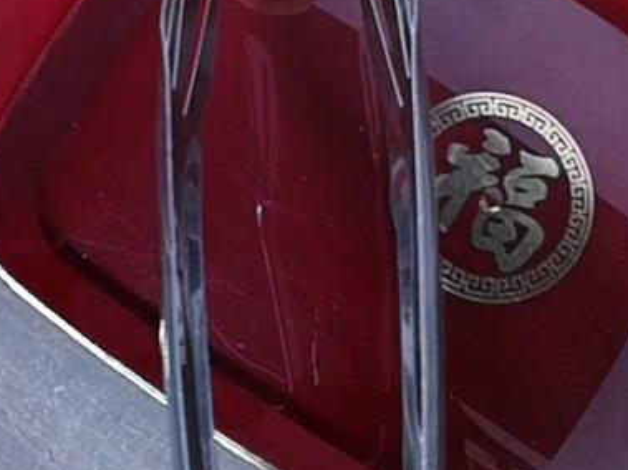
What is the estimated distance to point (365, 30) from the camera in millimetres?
147

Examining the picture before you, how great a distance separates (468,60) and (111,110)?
10.0 centimetres

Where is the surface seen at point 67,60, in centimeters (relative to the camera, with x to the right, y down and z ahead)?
(-6.7, -4.8, 13.9)

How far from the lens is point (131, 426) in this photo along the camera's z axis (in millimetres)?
143

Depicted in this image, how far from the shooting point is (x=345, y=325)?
14.0 centimetres

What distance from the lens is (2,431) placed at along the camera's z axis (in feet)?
0.478

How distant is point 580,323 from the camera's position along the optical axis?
135mm

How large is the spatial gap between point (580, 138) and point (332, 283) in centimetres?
7.8

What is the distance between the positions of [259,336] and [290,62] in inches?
2.89

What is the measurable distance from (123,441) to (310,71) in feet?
0.373

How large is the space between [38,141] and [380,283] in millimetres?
102

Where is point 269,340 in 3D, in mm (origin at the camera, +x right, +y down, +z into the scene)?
(-11, 27, 141)

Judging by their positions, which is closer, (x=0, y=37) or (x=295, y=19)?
(x=0, y=37)

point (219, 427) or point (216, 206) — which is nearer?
point (219, 427)

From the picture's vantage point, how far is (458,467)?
134 mm

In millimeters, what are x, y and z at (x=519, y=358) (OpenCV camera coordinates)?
(53, 31, 136)

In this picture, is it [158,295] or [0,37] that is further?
[158,295]

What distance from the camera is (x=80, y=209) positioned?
14.8 centimetres

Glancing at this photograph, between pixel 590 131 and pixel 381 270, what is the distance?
0.228 ft

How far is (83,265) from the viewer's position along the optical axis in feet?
0.480

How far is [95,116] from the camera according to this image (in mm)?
150
